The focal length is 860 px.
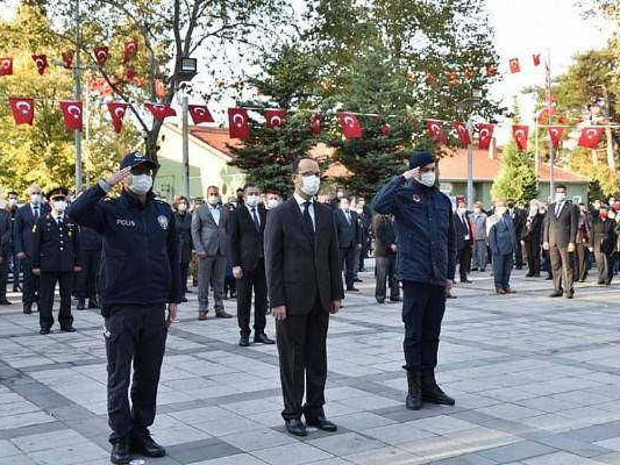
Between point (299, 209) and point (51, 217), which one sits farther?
point (51, 217)

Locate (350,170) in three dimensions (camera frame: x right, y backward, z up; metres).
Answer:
(1.57, -33.03, 2.39)

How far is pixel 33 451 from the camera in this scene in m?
5.85

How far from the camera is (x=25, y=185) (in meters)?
46.3

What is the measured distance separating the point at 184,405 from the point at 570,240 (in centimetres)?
1013

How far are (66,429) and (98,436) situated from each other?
0.36 metres

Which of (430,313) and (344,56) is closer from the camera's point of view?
(430,313)

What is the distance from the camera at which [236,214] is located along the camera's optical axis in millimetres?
10742

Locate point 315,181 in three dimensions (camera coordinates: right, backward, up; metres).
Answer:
(0.04, -6.45, 0.38)

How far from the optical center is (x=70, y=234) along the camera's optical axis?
1258 cm

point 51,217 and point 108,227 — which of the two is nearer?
point 108,227

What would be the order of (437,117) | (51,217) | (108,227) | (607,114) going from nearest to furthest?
1. (108,227)
2. (51,217)
3. (437,117)
4. (607,114)

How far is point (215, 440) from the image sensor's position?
6020mm

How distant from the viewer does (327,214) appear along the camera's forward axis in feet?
21.5

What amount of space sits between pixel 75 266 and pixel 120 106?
834cm

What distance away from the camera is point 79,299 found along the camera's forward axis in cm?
1510

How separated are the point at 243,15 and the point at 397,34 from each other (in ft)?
41.1

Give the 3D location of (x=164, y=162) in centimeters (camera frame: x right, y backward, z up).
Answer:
(-1011, -6034, 490)

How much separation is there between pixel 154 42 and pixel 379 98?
30.9ft

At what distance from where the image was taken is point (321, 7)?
1010 inches

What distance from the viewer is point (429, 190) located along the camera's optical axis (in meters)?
7.25

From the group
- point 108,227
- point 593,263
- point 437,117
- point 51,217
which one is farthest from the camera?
point 437,117

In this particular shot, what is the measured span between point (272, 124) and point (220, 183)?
27808mm
